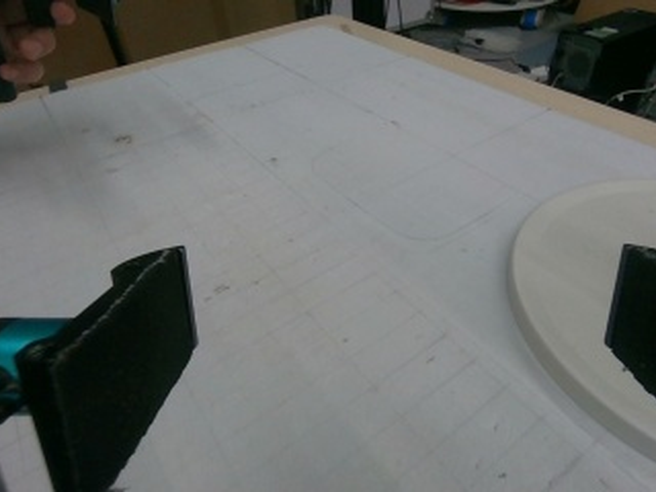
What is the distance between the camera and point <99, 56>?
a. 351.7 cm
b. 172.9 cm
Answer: b. 172.9 cm
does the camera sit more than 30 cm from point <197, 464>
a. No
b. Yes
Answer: a. No
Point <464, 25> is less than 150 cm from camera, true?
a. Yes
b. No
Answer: b. No
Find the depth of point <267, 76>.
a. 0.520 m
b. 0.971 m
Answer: a. 0.520 m
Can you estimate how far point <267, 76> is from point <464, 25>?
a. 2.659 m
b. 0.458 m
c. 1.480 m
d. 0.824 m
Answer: a. 2.659 m
